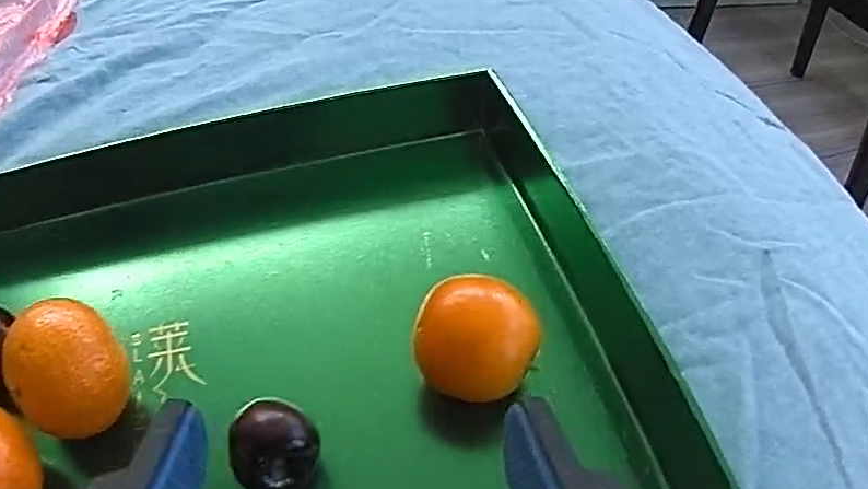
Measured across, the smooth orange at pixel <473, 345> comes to 3.7 centimeters.
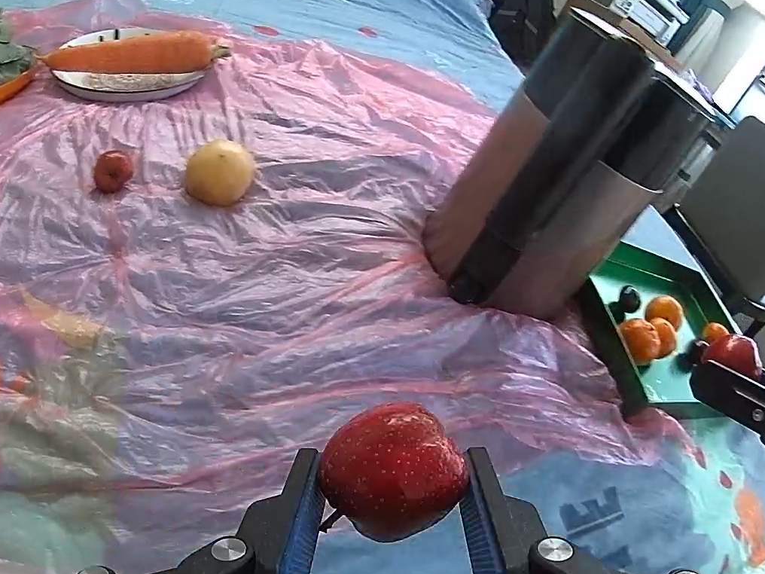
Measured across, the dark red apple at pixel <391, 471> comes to 3.2 centimeters.
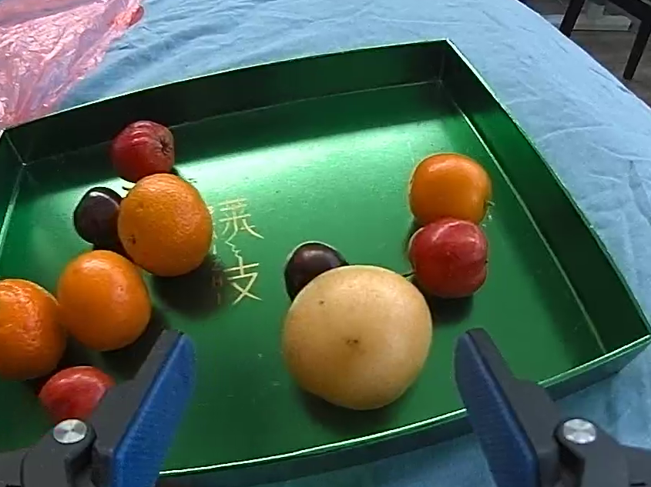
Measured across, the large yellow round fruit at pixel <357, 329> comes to 5.0 centimeters.
